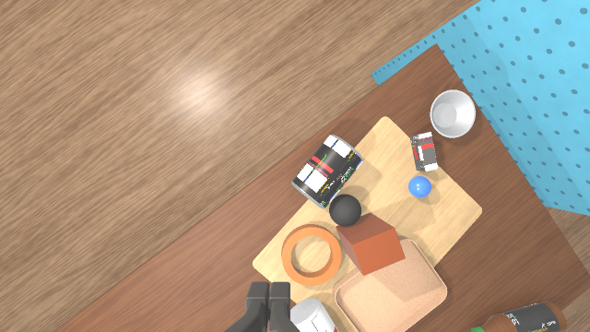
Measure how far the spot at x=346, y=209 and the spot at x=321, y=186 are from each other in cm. 6.4
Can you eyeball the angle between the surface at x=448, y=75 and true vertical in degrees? 90
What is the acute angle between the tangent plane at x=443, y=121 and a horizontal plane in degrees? 1
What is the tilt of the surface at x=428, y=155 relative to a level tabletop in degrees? 1
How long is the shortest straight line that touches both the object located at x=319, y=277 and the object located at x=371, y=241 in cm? 0.8
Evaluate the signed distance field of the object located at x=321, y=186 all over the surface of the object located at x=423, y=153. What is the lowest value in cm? 10.8
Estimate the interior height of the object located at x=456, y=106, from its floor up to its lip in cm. 2.6
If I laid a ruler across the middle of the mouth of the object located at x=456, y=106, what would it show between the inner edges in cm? 7.9
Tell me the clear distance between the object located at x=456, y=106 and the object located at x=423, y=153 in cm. 1.2
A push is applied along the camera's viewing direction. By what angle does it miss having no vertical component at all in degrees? 84
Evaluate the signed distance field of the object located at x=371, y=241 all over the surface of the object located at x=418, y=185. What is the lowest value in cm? 7.9
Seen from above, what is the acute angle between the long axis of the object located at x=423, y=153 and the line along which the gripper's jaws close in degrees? 77
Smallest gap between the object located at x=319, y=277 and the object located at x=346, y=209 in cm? 2.0
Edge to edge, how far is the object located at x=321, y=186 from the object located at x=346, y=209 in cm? 0.5
